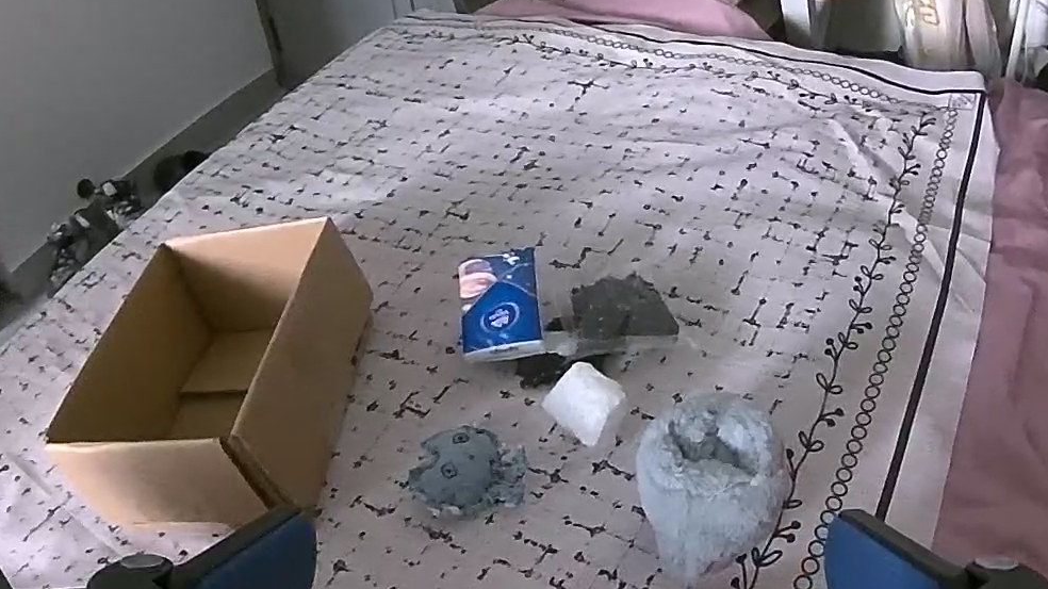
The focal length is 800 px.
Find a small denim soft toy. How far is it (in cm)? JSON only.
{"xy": [470, 472], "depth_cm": 43.5}
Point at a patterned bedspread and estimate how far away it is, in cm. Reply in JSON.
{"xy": [801, 202], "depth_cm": 61.5}
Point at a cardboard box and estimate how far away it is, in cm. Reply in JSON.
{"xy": [203, 409], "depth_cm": 52.7}
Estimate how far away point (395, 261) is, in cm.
62.0
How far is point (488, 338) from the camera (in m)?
0.486
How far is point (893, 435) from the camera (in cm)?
45.3
